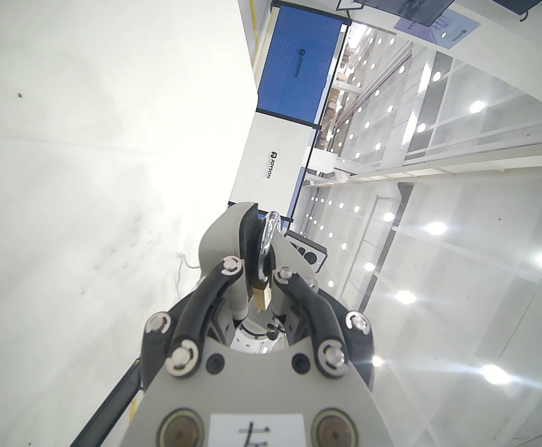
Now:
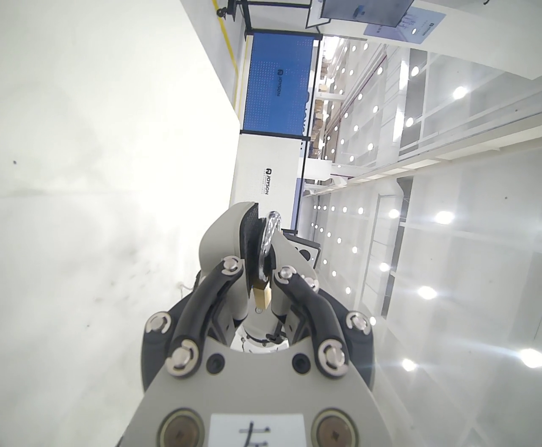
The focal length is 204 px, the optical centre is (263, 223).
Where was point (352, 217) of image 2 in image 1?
[347, 214]
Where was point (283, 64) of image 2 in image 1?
[306, 45]
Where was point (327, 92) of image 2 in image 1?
[345, 82]
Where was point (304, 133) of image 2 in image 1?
[315, 121]
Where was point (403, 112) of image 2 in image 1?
[417, 117]
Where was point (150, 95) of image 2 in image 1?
[178, 46]
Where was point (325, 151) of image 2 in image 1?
[332, 143]
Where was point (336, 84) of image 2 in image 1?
[356, 75]
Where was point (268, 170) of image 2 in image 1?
[273, 153]
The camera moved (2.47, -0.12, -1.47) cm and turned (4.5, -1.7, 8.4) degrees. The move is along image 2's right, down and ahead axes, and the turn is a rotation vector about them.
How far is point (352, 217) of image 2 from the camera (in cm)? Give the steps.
In image 1: (347, 214)
Lens distortion: small
Corrected for the turn = (347, 214) rotated by (-4.5, 1.7, -8.4) degrees = (353, 217)
Shift in x = 353 - 352 = 1 px, too small to triangulate
Depth by eye ≈ 847.4 cm
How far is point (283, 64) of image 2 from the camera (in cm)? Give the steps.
In image 1: (306, 45)
Lens distortion: too large to triangulate
Depth by eye ≈ 291.4 cm
